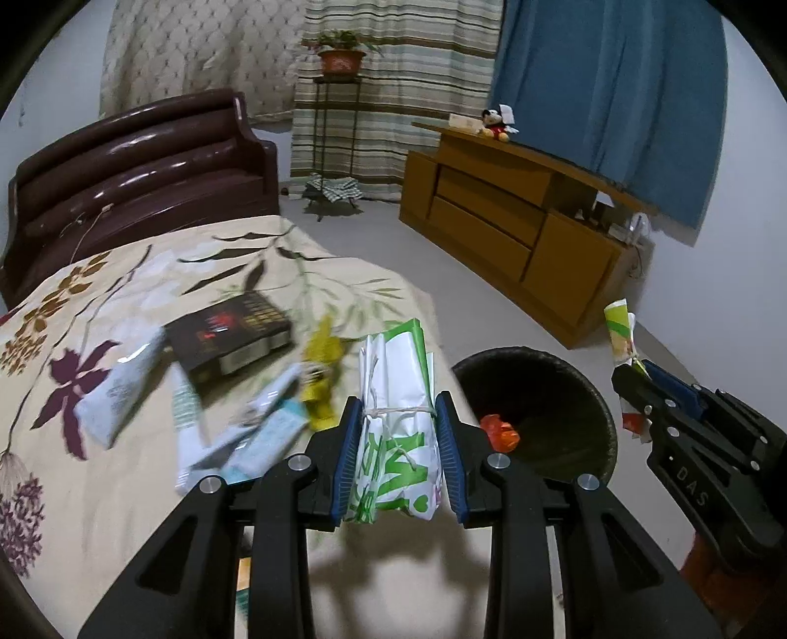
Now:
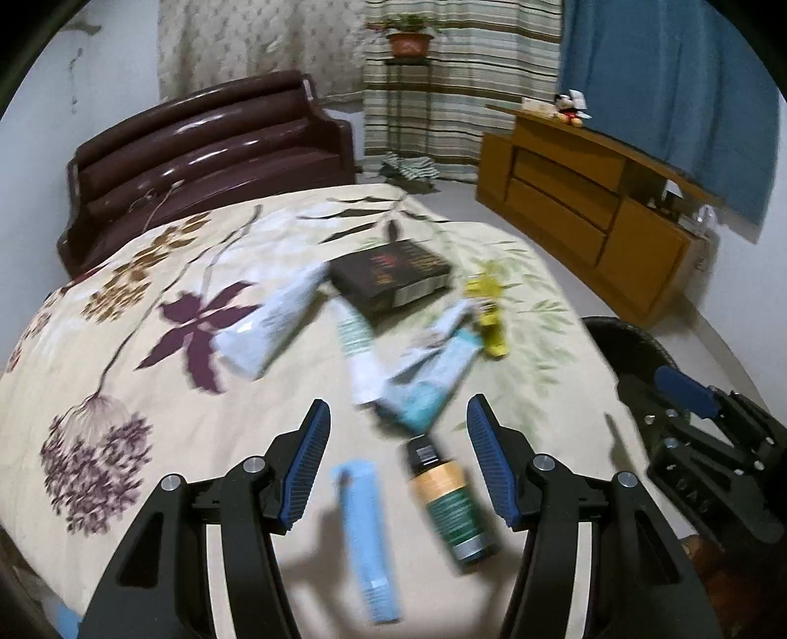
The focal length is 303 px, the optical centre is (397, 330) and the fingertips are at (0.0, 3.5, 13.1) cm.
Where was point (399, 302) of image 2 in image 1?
[225, 370]
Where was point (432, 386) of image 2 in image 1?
[241, 472]
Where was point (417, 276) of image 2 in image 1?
[247, 339]
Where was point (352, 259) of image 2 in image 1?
[186, 323]
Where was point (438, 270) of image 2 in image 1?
[274, 329]
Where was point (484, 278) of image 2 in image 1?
[321, 336]
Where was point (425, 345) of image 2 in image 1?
[241, 423]
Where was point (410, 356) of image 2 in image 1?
[225, 434]
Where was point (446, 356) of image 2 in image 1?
[264, 434]
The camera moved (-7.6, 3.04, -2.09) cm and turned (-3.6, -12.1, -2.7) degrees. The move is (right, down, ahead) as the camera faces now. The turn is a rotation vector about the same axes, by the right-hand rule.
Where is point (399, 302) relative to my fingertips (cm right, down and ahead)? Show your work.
Match in image 1: (225, 370)
Lens distortion: too large to triangulate
Estimated depth ~ 22.1 cm
Right of the camera = (x - centre x) * depth / focal length = (399 - 397) * 22.1 / 303 = 0.1 cm
Down from the camera = (y - centre y) * depth / focal length = (302 - 330) * 22.1 / 303 = -2.0 cm
Offset = (right, down, depth) - fingertips = (0.1, -2.0, 22.1) - (0.0, 3.5, 13.1) = (0.1, -5.5, 9.0) cm
Would the fingertips close on that exact spot? no
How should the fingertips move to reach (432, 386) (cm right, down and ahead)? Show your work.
Match in image 1: (241, 472)
Lens distortion: too large to triangulate
Estimated depth ~ 17.0 cm
Right of the camera = (x - centre x) * depth / focal length = (432 - 397) * 17.0 / 303 = 2.0 cm
Down from the camera = (y - centre y) * depth / focal length = (386 - 330) * 17.0 / 303 = 3.1 cm
Offset = (right, down, depth) - fingertips = (2.0, 3.1, 17.0) - (0.0, 3.5, 13.1) = (2.0, -0.4, 3.9) cm
Would the fingertips close on that exact spot? no
